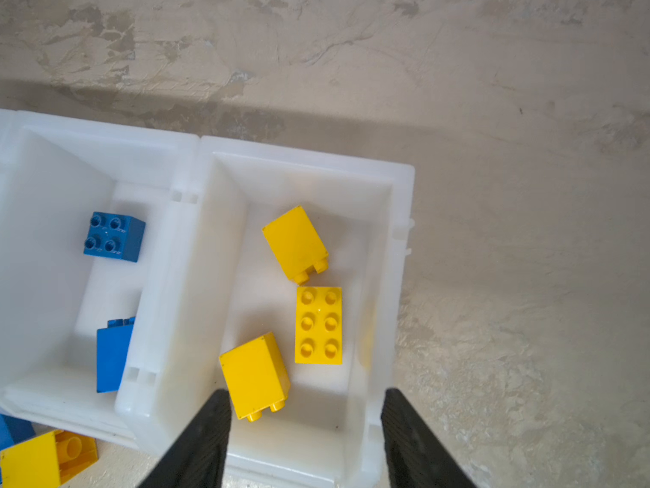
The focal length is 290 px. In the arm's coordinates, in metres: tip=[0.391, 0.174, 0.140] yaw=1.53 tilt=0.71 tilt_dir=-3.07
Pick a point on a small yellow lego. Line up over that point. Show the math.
Small yellow lego: pixel (253, 365)
Where the gripper would land: (318, 363)
Error right in the picture ≈ -0.040 m
Error up in the picture ≈ 0.000 m
Picture right, in the arm's axes = (cos(yaw), sin(yaw)) = (cos(1.53), sin(1.53)) = (0.041, 0.999)
Picture up, in the arm's axes = (-sin(yaw), cos(yaw)) = (-0.999, 0.041)
Move = error right * picture right + error up * picture up = -0.040 * (0.041, 0.999) + 0.000 * (-0.999, 0.041) = (-0.002, -0.040) m
Goal = tip + move = (0.391, 0.174) + (-0.002, -0.040) = (0.389, 0.134) m
Distance to move = sqrt((-0.002)^2 + (-0.040)^2) = 0.040 m
Lined up before moving (within 0.02 m)? 0.040 >= 0.02, so no
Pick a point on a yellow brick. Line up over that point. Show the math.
Yellow brick: pixel (318, 319)
Where the gripper would land: (318, 363)
Error right in the picture ≈ 0.001 m
Error up in the picture ≈ 0.027 m
Picture right, in the arm's axes = (cos(yaw), sin(yaw)) = (cos(1.53), sin(1.53)) = (0.041, 0.999)
Picture up, in the arm's axes = (-sin(yaw), cos(yaw)) = (-0.999, 0.041)
Move = error right * picture right + error up * picture up = 0.001 * (0.041, 0.999) + 0.027 * (-0.999, 0.041) = (-0.027, 0.002) m
Goal = tip + move = (0.391, 0.174) + (-0.027, 0.002) = (0.364, 0.176) m
Distance to move = sqrt((-0.027)^2 + 0.002^2) = 0.027 m
Lined up before moving (within 0.02 m)? 0.027 >= 0.02, so no
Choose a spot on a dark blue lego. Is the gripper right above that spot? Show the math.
Dark blue lego: pixel (116, 232)
Where the gripper would land: (318, 363)
Error right in the picture ≈ -0.153 m
Error up in the picture ≈ 0.087 m
Picture right, in the arm's axes = (cos(yaw), sin(yaw)) = (cos(1.53), sin(1.53)) = (0.041, 0.999)
Picture up, in the arm's axes = (-sin(yaw), cos(yaw)) = (-0.999, 0.041)
Move = error right * picture right + error up * picture up = -0.153 * (0.041, 0.999) + 0.087 * (-0.999, 0.041) = (-0.093, -0.149) m
Goal = tip + move = (0.391, 0.174) + (-0.093, -0.149) = (0.298, 0.025) m
Distance to move = sqrt((-0.093)^2 + (-0.149)^2) = 0.176 m
Lined up (within 0.02 m)? 0.176 >= 0.02, so no
